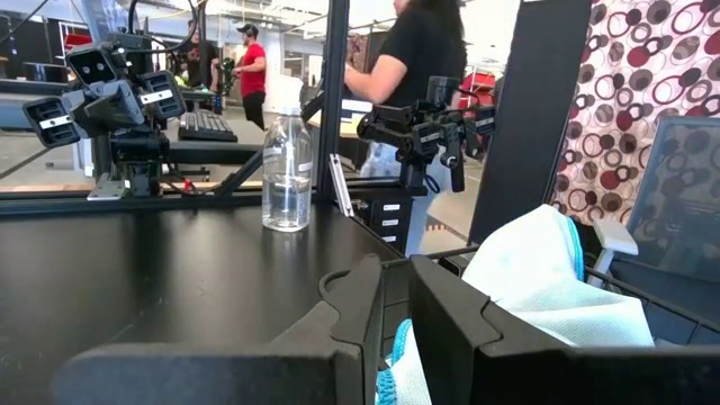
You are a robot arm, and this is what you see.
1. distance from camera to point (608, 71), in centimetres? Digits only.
198
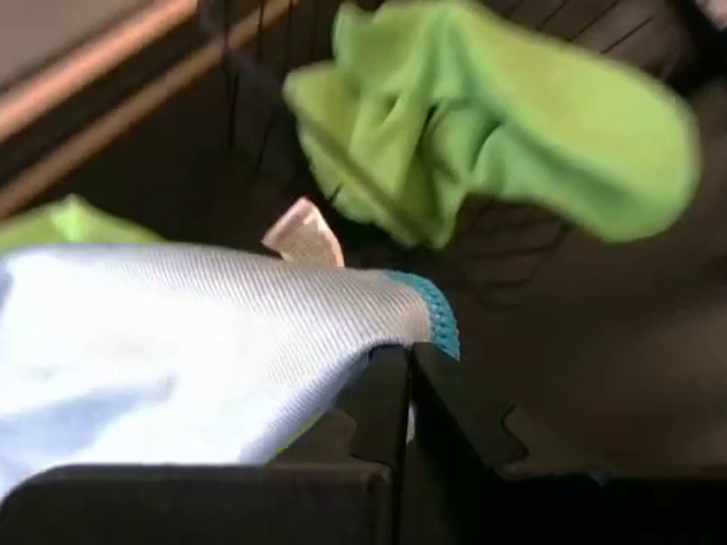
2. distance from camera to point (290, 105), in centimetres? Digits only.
36
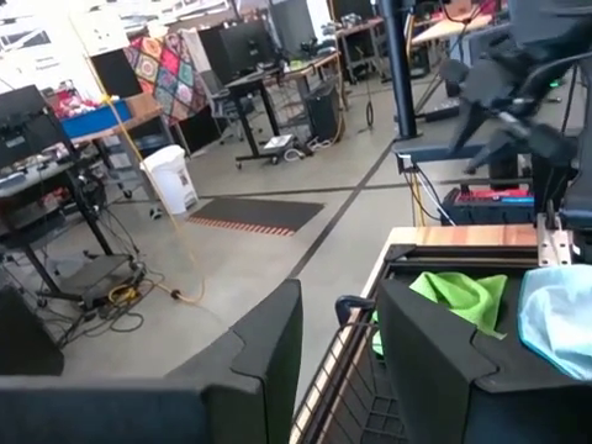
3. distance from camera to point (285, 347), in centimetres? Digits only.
7
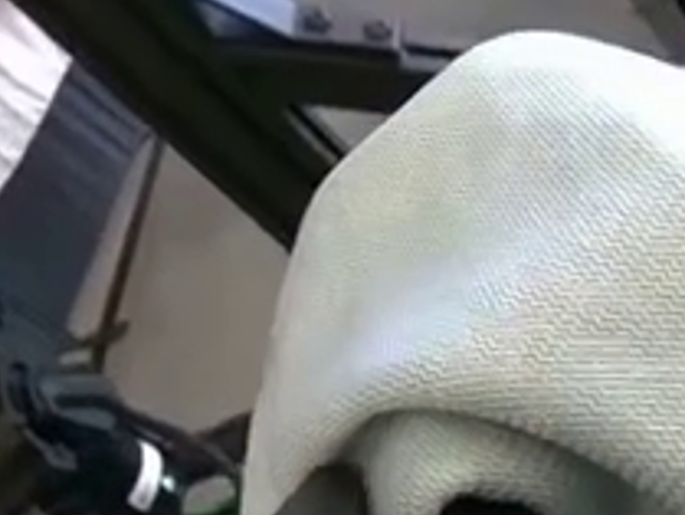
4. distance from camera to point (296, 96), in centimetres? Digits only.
37
